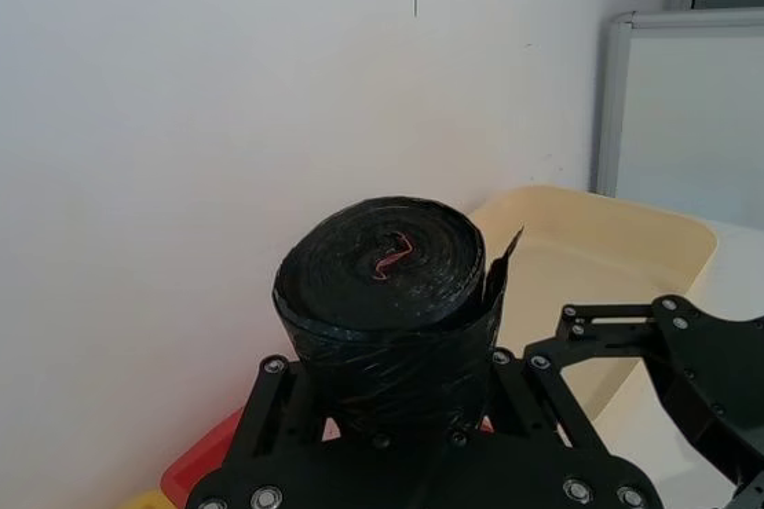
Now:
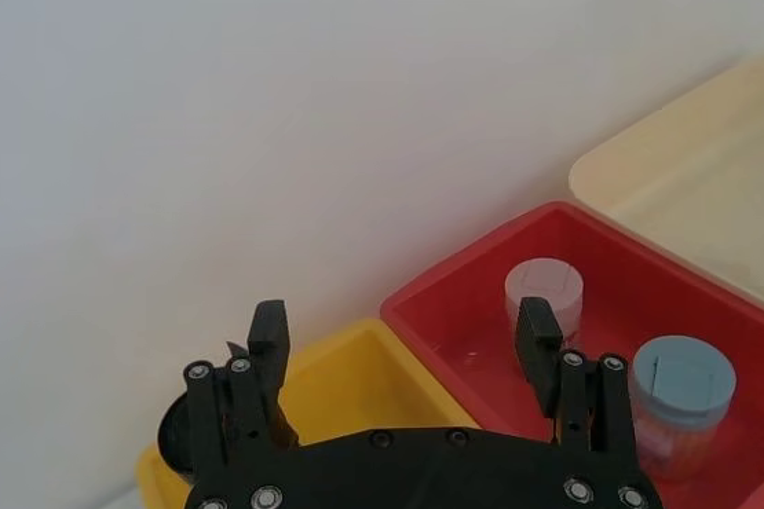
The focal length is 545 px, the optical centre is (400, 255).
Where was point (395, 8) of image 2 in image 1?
[168, 184]
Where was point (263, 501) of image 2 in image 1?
on the gripper
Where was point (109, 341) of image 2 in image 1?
out of view
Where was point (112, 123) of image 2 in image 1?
out of view
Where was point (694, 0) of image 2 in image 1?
[457, 148]
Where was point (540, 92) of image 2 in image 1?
hidden
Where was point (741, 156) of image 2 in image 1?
[517, 271]
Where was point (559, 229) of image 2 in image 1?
hidden
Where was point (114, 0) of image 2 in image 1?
out of view
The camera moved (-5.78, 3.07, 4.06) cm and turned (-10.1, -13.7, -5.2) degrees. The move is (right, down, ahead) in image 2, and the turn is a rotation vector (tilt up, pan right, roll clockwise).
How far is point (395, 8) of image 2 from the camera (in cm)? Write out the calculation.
Same point in image 1: (168, 184)
Lens distortion: small
Corrected for the turn = (168, 184) rotated by (10.1, 13.7, 5.2) degrees = (315, 76)
Disparity in x = 315 − 395 = -80 px
Pixels from centre = 315 − 400 = -85 px
Depth = (focal length × move right − pixels from centre × move ahead) ÷ disparity = (545 × (-5.78) − (-85) × 4.06) ÷ (-80) = (-3150.1 − (-345.1)) ÷ (-80) = -2805 ÷ (-80) = 35.1 cm
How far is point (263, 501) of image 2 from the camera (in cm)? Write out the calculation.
Same point in image 1: it moves with the camera, so can't triangulate
Depth ≈ 10.2 cm
